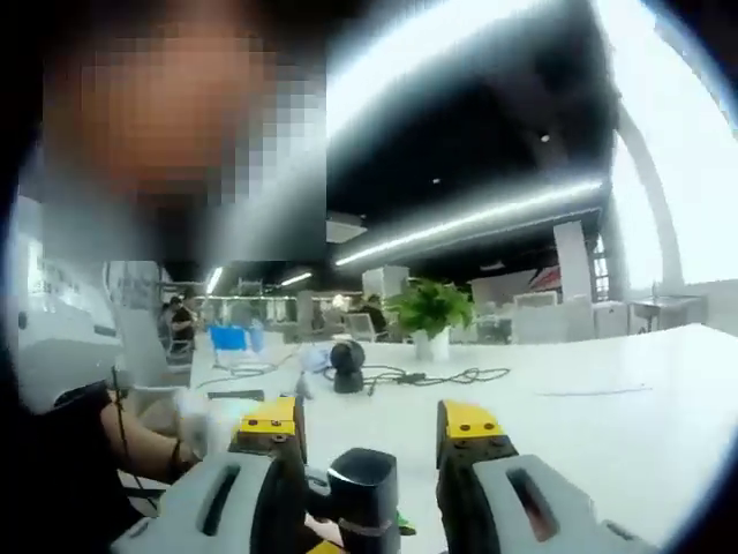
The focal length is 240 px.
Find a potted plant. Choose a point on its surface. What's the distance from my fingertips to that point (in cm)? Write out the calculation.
Where the fingertips would meet: pixel (401, 385), depth ≈ 12.8 cm
Potted plant: pixel (429, 308), depth ≈ 88.1 cm
Forward = object depth - fingertip depth = 88.1 - 12.8 = 75.3 cm
Right of the fingertips ≈ 16.6 cm
Down from the fingertips ≈ 2.9 cm
Distance = √(forward² + right² + down²) = √(75.3² + 16.6² + 2.9²) = 77.2 cm
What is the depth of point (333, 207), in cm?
355.5
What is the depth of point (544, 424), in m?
0.278
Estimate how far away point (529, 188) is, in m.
3.018
